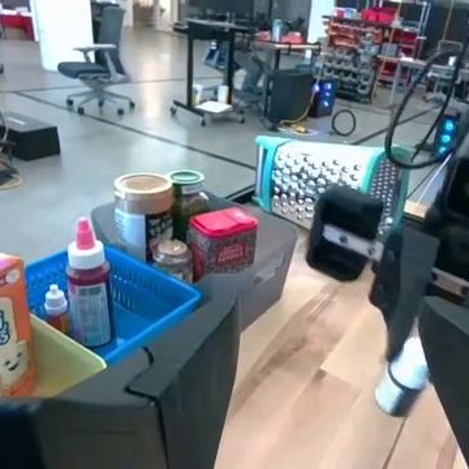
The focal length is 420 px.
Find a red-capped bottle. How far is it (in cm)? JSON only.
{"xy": [87, 271], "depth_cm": 34.7}
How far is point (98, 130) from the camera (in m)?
3.620
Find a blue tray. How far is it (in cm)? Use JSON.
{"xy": [154, 300], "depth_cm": 40.6}
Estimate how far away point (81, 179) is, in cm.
271.0
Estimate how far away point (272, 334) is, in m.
0.430
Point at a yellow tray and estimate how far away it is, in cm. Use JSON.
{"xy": [68, 364], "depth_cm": 30.3}
